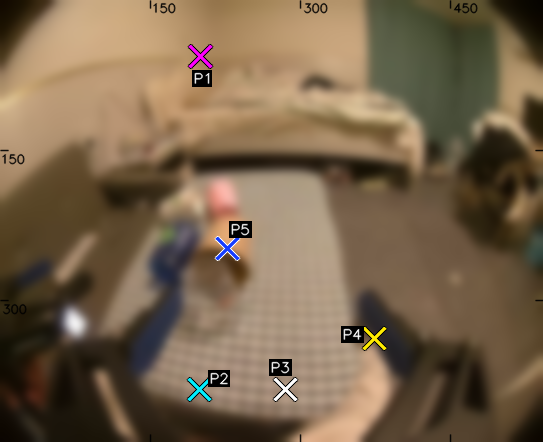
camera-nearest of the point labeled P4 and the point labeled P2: The point labeled P4.
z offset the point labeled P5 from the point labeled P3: 7 cm.
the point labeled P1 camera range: 175 cm.
